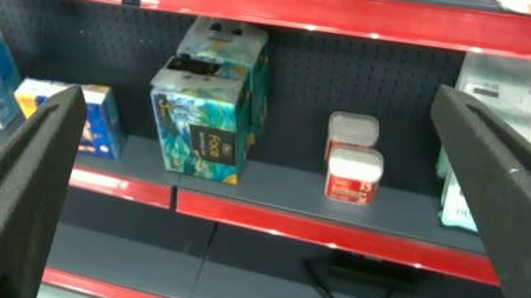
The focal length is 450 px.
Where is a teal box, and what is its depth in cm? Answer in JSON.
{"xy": [198, 88], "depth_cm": 66.0}
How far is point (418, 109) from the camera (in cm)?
83.8
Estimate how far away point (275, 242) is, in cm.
105.6
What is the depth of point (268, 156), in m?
0.808
